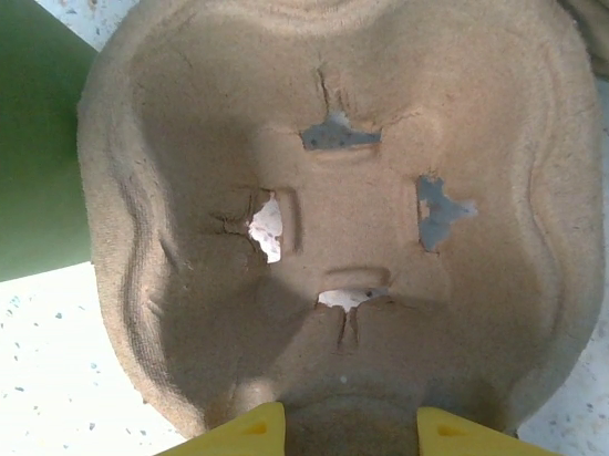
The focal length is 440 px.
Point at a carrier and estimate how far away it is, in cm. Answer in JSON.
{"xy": [347, 199], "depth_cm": 12.6}
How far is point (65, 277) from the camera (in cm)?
16.5
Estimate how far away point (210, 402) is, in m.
0.094
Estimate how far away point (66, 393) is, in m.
0.169
